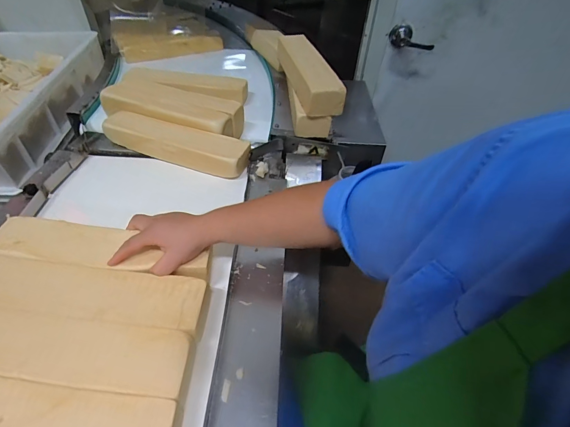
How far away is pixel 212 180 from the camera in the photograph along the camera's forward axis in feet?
2.25

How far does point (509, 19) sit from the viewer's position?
3.170ft

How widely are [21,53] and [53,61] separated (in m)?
0.21

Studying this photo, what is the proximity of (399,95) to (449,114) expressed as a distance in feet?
0.68

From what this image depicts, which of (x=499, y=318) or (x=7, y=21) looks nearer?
(x=499, y=318)

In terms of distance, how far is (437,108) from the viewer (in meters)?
1.18

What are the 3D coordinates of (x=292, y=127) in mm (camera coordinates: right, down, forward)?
(13, -204, 756)

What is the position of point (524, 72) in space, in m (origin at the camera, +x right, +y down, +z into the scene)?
(0.772, -0.463, 1.124)

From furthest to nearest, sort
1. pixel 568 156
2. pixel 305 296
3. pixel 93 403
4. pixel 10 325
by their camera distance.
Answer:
1. pixel 305 296
2. pixel 10 325
3. pixel 93 403
4. pixel 568 156

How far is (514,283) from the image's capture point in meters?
0.22

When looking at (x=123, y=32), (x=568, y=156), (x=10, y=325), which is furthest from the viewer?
(x=123, y=32)

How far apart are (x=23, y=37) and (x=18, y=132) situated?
0.59 m

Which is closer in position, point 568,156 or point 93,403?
point 568,156

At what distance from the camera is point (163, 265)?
45.0 centimetres

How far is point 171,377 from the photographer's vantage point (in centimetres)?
37.1

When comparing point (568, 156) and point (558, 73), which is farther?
point (558, 73)

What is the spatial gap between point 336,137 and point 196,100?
1.149 ft

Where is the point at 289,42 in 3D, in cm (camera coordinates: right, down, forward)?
(0.7, -45.9, 85.0)

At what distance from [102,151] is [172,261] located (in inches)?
17.77

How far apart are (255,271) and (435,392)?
0.31m

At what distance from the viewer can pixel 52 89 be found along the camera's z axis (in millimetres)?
805

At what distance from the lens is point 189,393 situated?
408 millimetres

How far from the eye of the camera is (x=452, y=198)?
0.27m
